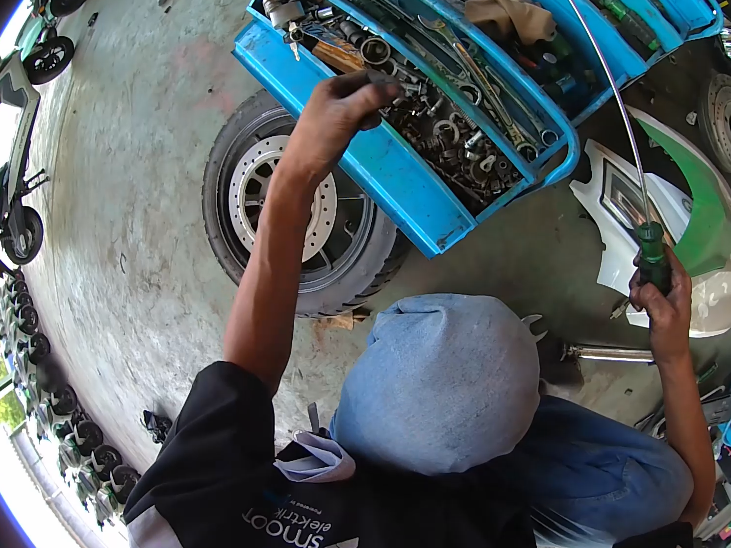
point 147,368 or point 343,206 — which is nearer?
point 343,206

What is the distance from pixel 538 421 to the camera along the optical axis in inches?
14.79

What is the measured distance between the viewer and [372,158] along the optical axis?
0.394 metres

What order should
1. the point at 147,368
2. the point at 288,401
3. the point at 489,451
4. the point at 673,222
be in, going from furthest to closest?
the point at 147,368, the point at 288,401, the point at 673,222, the point at 489,451

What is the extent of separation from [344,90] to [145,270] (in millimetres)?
920

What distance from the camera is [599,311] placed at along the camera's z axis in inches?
18.33

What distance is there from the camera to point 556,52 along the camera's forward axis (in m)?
0.316

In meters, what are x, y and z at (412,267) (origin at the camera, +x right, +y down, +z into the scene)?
(0.087, -0.012, 0.554)

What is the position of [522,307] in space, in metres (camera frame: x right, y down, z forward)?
(0.294, 0.065, 0.515)

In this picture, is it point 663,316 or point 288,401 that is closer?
point 663,316

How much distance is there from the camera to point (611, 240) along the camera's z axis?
1.285ft

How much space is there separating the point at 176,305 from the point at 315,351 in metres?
0.492

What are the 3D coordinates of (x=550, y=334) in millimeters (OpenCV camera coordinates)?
(353, 121, 496)

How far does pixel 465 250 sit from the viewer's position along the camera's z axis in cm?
52.3

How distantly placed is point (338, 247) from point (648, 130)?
0.583 meters

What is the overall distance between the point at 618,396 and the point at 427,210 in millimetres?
650

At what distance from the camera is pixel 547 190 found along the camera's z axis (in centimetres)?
43.5

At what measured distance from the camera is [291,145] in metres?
0.257

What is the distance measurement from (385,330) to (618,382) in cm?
65.1

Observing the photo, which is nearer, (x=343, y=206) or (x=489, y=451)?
(x=489, y=451)

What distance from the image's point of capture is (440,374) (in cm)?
16.4

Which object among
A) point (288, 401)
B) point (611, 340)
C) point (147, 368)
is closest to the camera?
point (611, 340)

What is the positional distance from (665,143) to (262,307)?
0.616m
